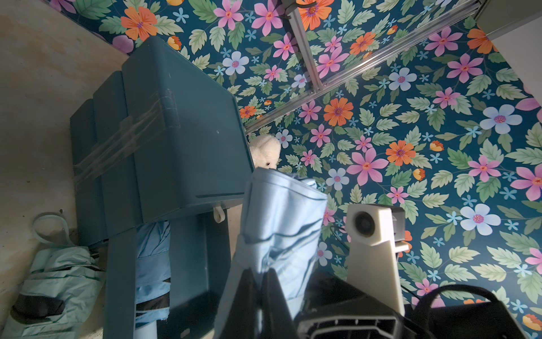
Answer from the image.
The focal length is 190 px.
Weighing pixel (213, 287) against pixel (136, 244) for camera distance, the nearer is pixel (136, 244).
Comparing pixel (286, 149) and the darker blue folded umbrella at (152, 255), the more distant object is pixel (286, 149).
The depth of pixel (179, 104) is 22.9 cm.
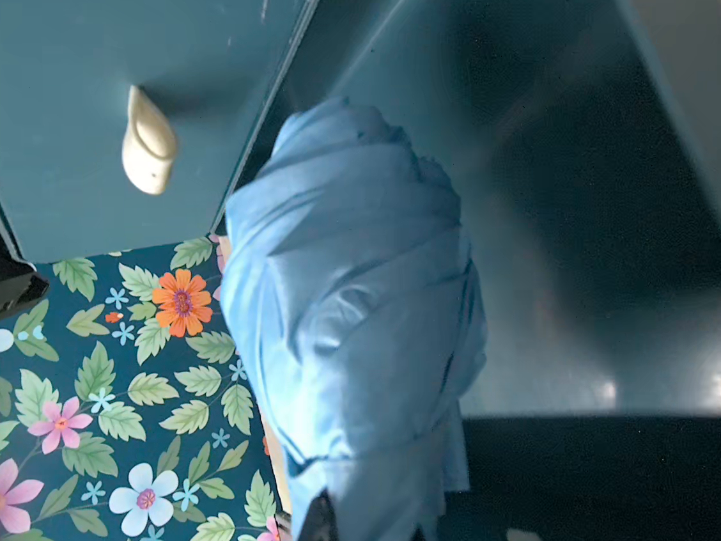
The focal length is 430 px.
Weighing pixel (76, 15) against pixel (241, 500) for camera distance, the nearer is pixel (76, 15).
Comparing pixel (288, 241) and pixel (52, 371), the more distant object is pixel (52, 371).
The depth of pixel (7, 151) is 10.8 cm.
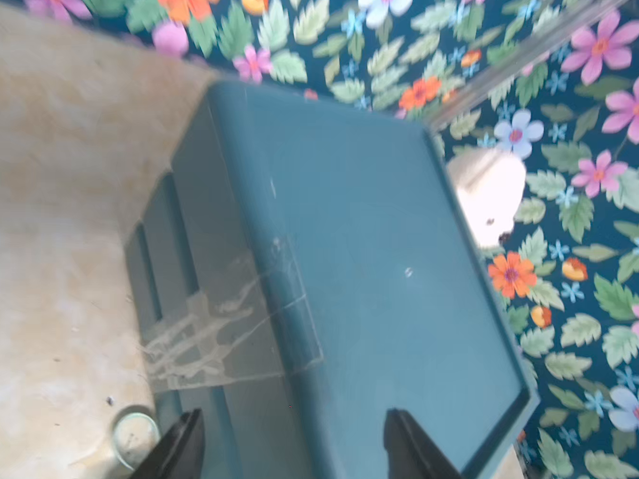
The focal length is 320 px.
Weighing pixel (286, 59) against pixel (26, 90) for camera distance, the nearer is pixel (26, 90).
Comparing pixel (549, 296) and pixel (344, 346), the more distant object is pixel (549, 296).
The depth of pixel (28, 12) is 31.9 cm.
